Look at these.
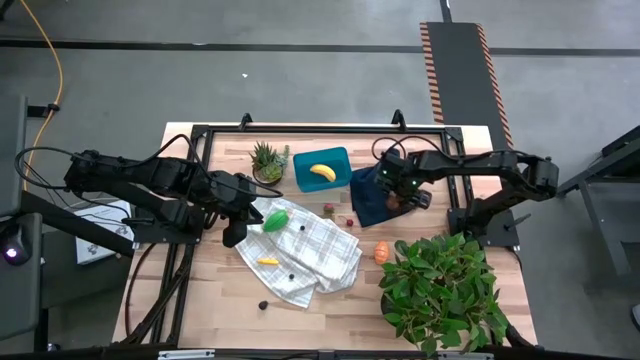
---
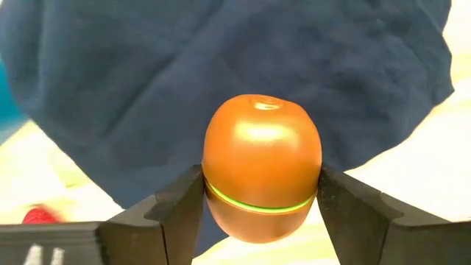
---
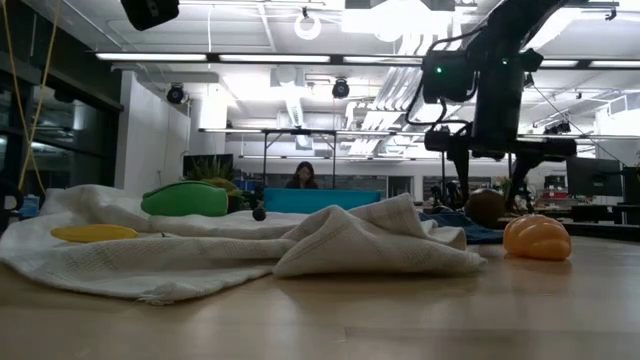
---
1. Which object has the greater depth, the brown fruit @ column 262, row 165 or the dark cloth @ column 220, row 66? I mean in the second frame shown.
dark cloth
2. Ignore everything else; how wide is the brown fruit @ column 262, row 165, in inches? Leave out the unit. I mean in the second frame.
1.8
